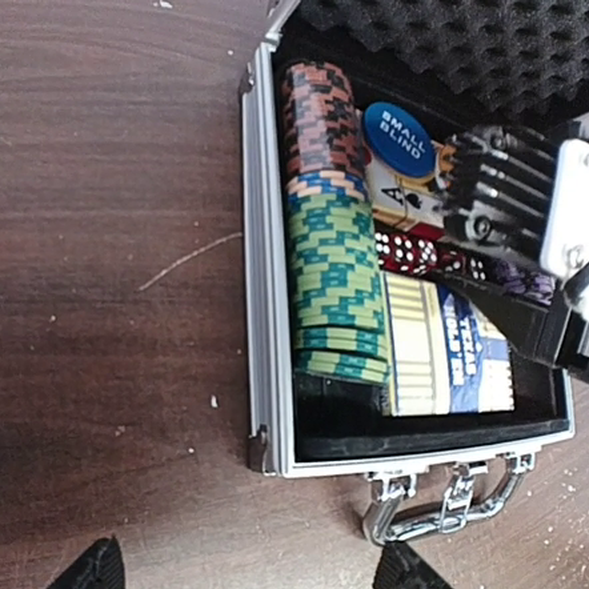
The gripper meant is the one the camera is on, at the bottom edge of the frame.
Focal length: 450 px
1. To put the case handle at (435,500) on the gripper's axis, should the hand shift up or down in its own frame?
Down.
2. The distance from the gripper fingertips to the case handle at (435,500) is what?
Roughly 6.1in.
